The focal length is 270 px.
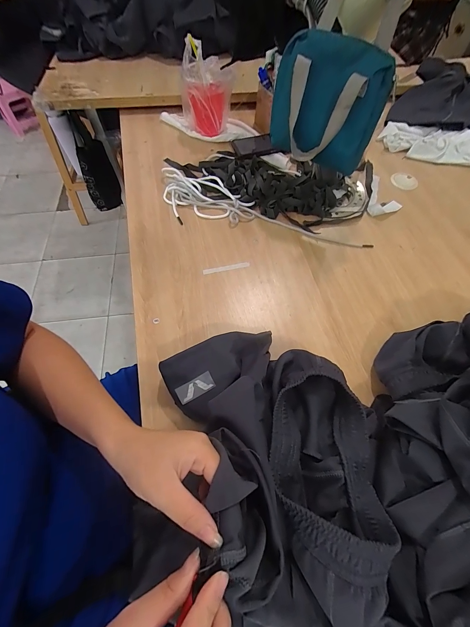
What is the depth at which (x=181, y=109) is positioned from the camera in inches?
32.49

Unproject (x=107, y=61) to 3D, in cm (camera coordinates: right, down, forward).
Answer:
(-41.9, -82.6, 88.3)

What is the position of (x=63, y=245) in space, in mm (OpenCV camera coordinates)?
(-1045, -412, 1634)

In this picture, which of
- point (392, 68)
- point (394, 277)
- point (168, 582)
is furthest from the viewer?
point (394, 277)

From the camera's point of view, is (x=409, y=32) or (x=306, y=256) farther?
(x=409, y=32)

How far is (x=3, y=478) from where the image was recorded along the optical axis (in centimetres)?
20.9

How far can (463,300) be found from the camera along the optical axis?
525 mm

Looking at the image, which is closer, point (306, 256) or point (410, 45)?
point (306, 256)

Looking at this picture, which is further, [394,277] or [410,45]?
[410,45]

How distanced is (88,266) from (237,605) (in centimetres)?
163.1

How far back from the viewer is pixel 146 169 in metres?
0.70

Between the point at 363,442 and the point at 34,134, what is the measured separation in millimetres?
2870

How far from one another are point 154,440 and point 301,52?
588 millimetres

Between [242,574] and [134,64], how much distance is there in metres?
1.27

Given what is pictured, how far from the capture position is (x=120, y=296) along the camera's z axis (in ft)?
4.66

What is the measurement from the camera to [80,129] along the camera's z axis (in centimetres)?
105.8

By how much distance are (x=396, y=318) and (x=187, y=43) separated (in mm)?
772

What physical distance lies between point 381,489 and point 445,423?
11.3cm

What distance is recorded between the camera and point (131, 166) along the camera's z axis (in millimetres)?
716

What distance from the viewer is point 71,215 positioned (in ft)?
5.64

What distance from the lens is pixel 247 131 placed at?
30.68 inches

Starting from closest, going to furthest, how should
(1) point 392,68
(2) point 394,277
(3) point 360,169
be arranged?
(1) point 392,68 → (2) point 394,277 → (3) point 360,169

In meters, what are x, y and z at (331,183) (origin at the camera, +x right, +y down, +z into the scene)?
(0.227, -0.306, 0.634)
